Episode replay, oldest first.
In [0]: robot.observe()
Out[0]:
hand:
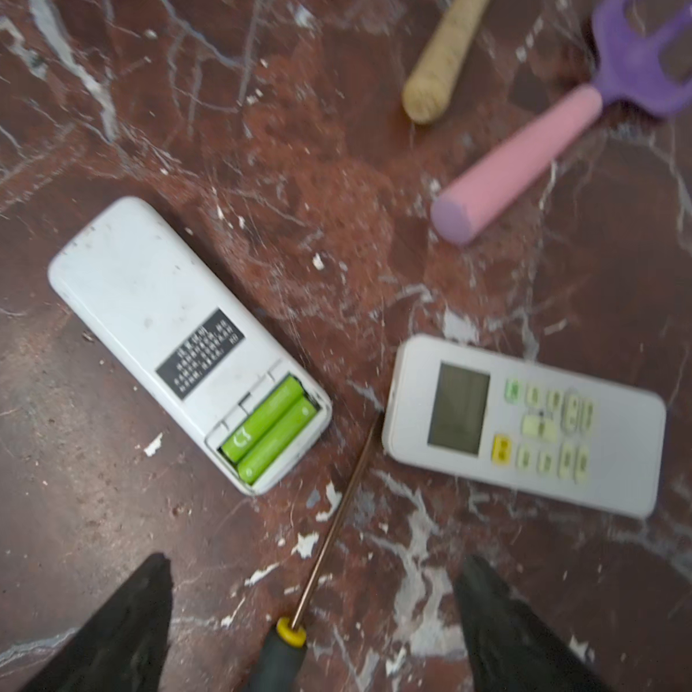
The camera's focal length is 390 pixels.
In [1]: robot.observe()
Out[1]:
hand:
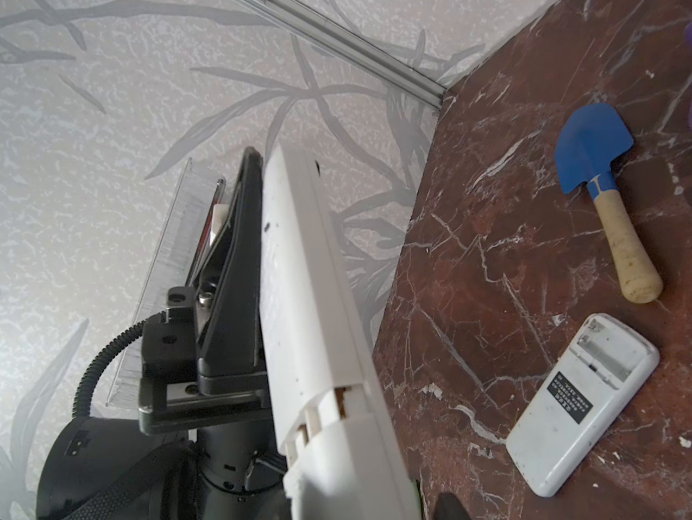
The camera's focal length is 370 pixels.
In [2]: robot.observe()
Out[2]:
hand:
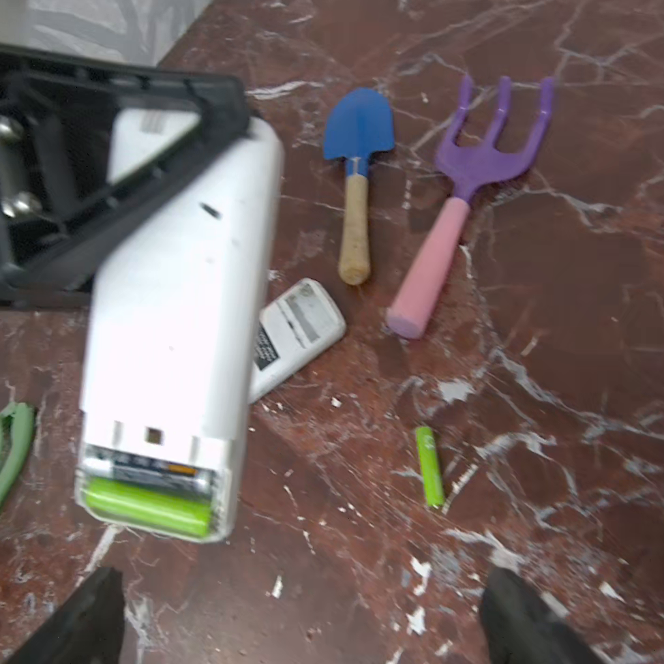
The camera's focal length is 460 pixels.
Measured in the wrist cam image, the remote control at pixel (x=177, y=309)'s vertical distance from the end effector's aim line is 32 mm up.
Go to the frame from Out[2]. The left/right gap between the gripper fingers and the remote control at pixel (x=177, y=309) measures 32 mm left.
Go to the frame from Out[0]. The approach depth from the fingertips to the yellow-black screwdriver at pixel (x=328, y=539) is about 61 mm.
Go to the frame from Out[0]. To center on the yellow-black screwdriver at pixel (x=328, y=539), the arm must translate right.
